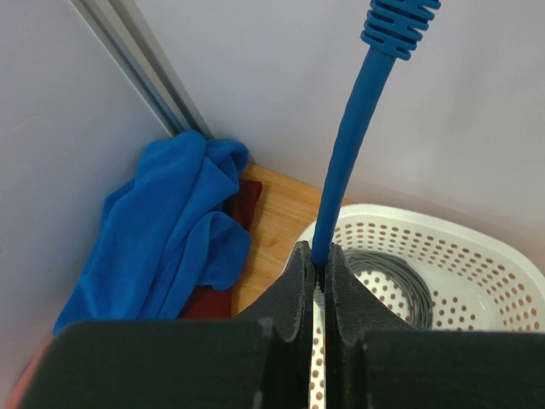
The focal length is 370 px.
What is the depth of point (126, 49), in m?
0.320
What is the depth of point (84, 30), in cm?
29.7
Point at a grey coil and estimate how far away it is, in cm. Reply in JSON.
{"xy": [364, 260], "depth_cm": 40.5}
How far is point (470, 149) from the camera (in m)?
0.275
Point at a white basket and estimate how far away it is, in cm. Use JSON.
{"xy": [492, 296], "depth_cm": 37.7}
